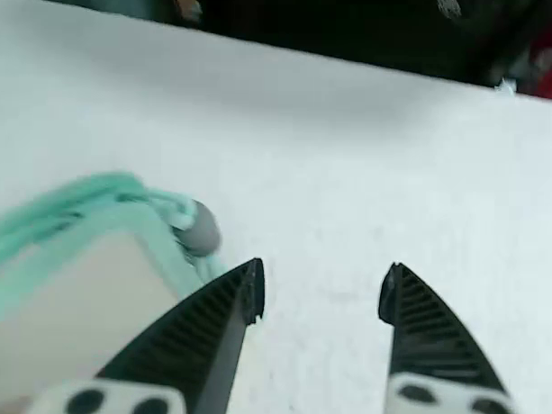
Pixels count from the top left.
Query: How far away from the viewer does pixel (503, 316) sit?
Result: 306 mm
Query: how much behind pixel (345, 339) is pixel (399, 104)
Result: 100 mm
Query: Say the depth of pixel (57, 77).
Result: 418 mm
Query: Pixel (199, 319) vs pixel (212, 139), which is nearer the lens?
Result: Pixel (199, 319)
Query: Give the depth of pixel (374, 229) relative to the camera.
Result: 339 mm
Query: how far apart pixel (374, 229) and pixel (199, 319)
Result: 256 mm
